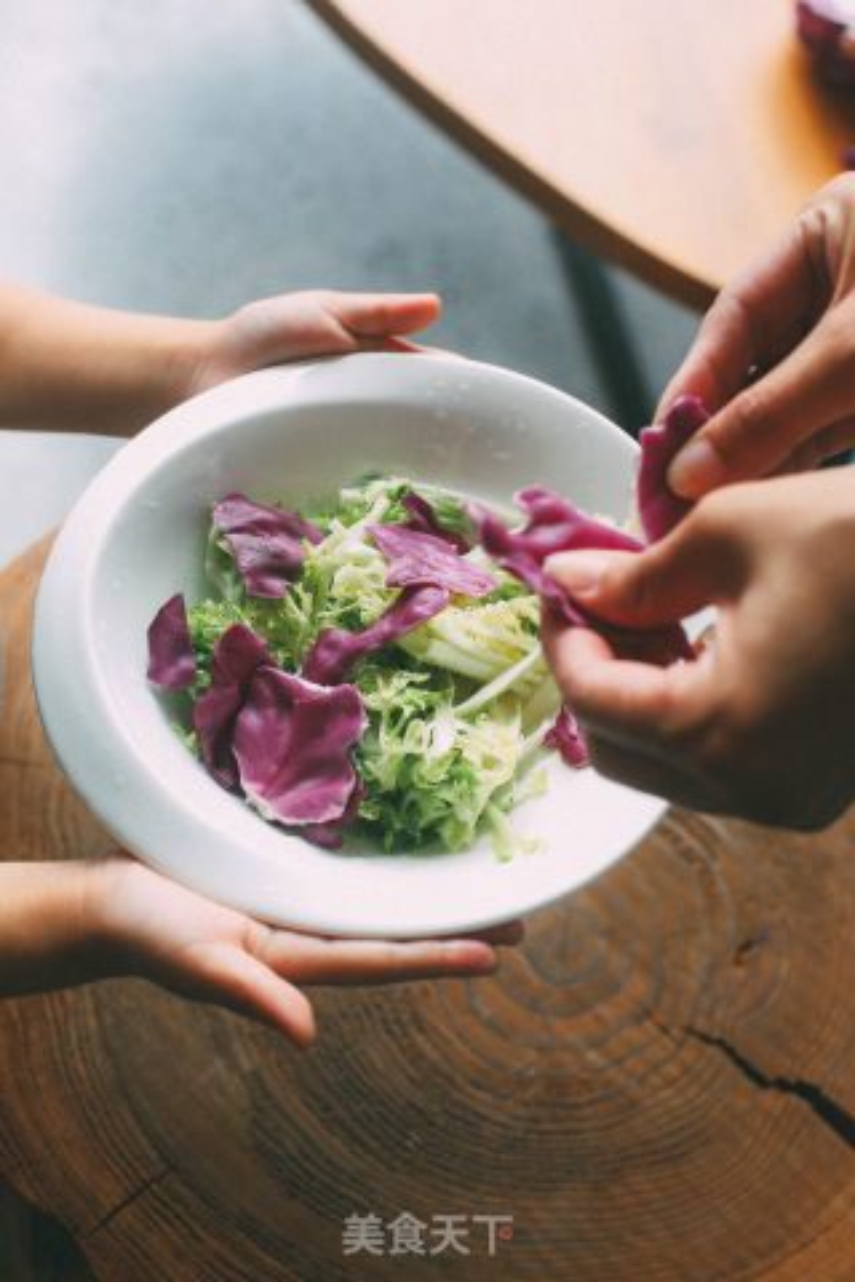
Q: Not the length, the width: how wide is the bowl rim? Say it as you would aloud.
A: twenty-six centimetres
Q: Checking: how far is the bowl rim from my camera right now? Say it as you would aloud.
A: sixty-seven centimetres
